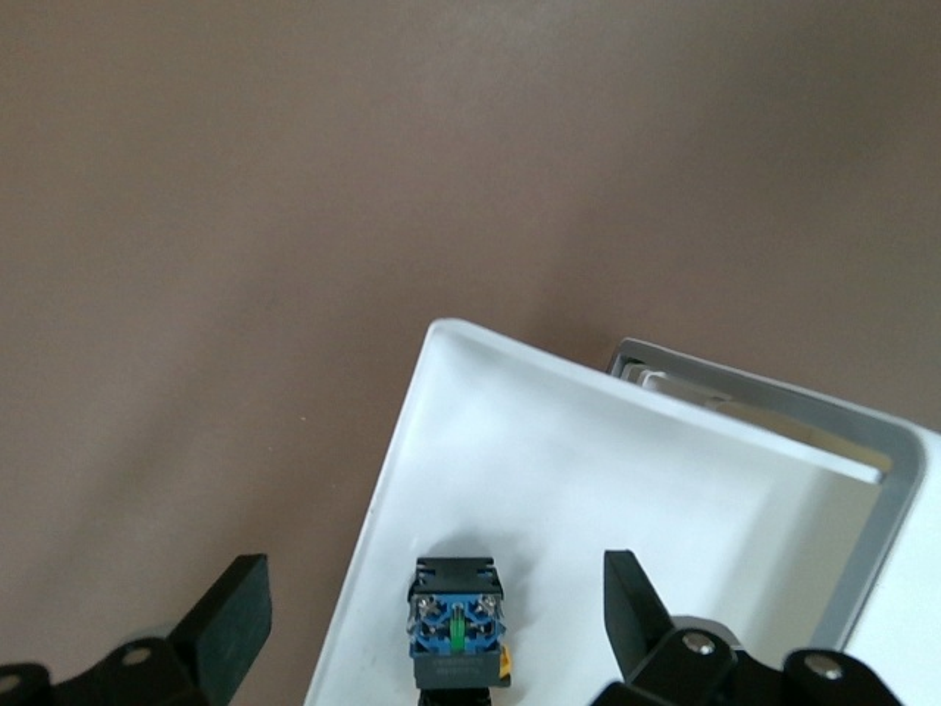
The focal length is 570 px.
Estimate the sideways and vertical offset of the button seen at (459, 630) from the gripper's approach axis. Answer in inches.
Right: 0.2 in / down: 1.9 in.
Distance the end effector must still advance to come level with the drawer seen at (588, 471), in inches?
2.8 in.
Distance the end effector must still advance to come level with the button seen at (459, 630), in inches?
1.7 in.
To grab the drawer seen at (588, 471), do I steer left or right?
Right.
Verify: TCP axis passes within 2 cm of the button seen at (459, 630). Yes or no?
No.
